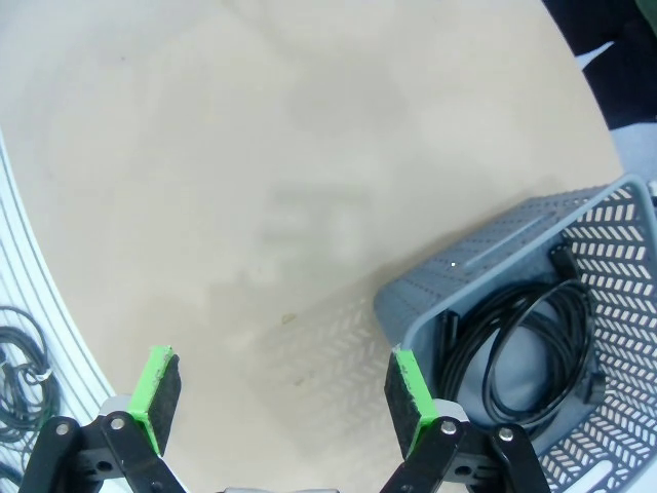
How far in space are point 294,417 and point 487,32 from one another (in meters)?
0.418

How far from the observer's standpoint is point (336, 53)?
295mm

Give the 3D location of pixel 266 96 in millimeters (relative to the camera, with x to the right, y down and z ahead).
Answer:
(-53, -134, 293)

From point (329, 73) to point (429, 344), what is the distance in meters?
0.254

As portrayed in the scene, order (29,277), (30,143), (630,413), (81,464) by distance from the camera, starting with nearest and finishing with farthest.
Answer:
(81,464) → (30,143) → (630,413) → (29,277)

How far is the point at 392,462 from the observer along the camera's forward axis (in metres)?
0.335

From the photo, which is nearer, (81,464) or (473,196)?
(81,464)

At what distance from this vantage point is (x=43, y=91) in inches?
10.63

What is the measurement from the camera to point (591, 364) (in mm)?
342

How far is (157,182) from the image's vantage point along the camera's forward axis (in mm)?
291

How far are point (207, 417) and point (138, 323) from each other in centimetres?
10.8

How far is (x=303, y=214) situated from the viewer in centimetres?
30.5

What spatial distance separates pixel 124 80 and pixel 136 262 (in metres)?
0.167

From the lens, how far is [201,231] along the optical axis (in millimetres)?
299

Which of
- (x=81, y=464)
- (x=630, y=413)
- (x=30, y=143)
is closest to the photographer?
(x=81, y=464)

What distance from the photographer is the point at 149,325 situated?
0.988 ft

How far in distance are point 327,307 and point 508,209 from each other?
0.191 m

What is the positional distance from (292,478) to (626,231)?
379 mm

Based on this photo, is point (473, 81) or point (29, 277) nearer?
point (473, 81)

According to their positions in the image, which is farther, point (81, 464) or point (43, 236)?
point (43, 236)

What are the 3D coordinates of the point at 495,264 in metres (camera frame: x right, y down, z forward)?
(0.094, 0.005, 0.197)

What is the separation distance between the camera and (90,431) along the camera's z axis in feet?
0.264

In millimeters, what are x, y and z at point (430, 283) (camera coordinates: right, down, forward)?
(68, 19, 244)
